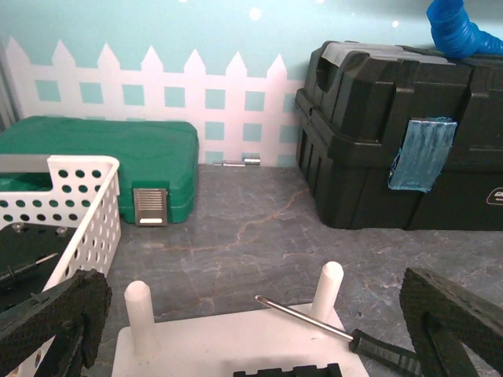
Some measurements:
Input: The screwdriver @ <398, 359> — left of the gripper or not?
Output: No.
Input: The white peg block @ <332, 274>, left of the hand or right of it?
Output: The white peg block @ <332, 274>? right.
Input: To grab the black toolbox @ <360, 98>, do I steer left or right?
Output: It's right for the black toolbox @ <360, 98>.
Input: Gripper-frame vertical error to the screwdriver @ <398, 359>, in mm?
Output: The gripper should go 132 millimetres down.
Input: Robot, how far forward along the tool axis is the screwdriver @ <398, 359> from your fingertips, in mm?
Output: Estimated 74 millimetres.
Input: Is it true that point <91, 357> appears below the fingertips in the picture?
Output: Yes.
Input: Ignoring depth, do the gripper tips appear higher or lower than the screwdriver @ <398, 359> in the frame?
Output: The gripper tips are higher in the frame.
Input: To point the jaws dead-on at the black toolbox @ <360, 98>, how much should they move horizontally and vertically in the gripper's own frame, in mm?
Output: Shift 96 millimetres right and 26 millimetres up.
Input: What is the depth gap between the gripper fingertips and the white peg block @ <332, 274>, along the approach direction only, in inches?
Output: 3.7 inches or so.
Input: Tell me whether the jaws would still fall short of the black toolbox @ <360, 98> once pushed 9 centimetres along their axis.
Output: Yes.
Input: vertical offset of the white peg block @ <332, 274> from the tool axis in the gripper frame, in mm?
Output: It's 71 millimetres down.
